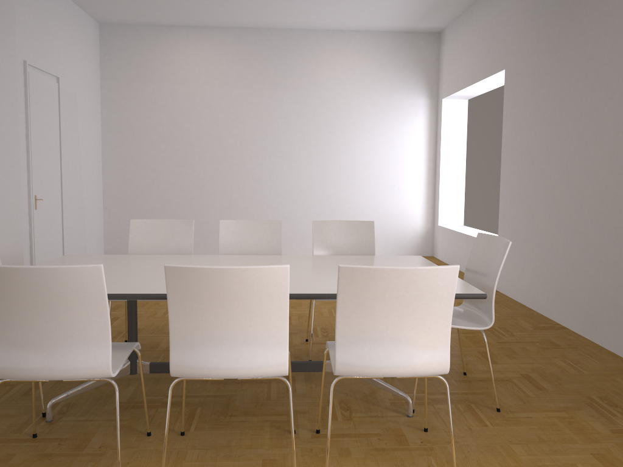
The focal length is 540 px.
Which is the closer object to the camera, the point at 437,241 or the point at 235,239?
the point at 235,239

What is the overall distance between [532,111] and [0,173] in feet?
16.6

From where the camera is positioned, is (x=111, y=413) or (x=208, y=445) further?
(x=111, y=413)

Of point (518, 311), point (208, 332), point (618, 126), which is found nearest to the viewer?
point (208, 332)

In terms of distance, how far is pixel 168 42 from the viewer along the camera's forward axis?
8.15 metres

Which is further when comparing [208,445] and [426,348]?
[208,445]

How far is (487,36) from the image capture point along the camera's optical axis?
6441mm

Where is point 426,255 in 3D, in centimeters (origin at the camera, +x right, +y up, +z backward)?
(184, -54, -866)

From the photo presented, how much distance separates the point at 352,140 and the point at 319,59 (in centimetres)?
135

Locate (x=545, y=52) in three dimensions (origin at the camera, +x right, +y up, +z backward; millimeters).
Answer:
(2171, 1575, -5007)

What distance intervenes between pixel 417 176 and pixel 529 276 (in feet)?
11.5

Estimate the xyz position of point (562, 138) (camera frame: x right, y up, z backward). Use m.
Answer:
(2.18, 0.73, -4.69)

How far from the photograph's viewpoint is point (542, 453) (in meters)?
2.49

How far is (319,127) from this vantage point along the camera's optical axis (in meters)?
8.39

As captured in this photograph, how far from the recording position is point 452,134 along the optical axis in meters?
8.28

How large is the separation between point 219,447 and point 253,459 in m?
0.20

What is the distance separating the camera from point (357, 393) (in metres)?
3.16

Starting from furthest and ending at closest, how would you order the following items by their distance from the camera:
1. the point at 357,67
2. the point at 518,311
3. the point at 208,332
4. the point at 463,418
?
the point at 357,67 > the point at 518,311 > the point at 463,418 > the point at 208,332

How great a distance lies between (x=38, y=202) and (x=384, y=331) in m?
5.19

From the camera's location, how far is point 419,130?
333 inches

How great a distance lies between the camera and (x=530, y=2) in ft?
17.5

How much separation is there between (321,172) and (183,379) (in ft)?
21.1

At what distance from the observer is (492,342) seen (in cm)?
417
